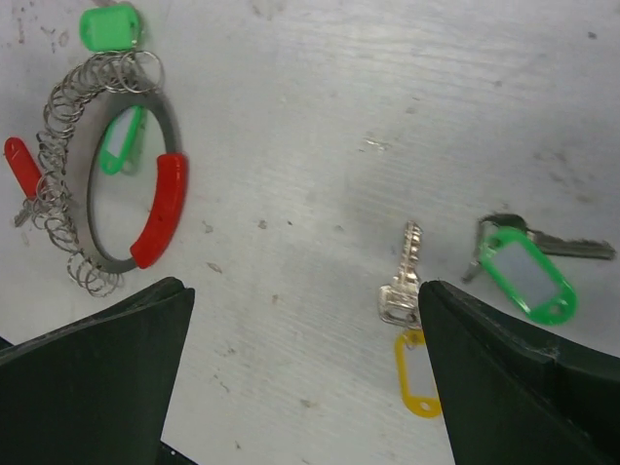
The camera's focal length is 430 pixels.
Split the photo with one vertical cut so the red plastic segment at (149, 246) and the green tag at (534, 285) land in different parts: is the red plastic segment in the right or left part? Answer in JSON.
=> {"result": "left"}
A rangefinder aimed at the red plastic segment accidentally measured the green tag at (534, 285) instead. Is the resulting reading for the red plastic segment too low or too high? Answer in JSON.
=> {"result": "too low"}
Picture this frame reflected across its horizontal center line. On which side of the red plastic segment, right or left, does the green tag at (534, 285) land? Answer in JSON.
=> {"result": "right"}
Does the green tag at (534, 285) fall short of being as close to the camera as the red plastic segment? Answer in JSON.
=> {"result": "no"}
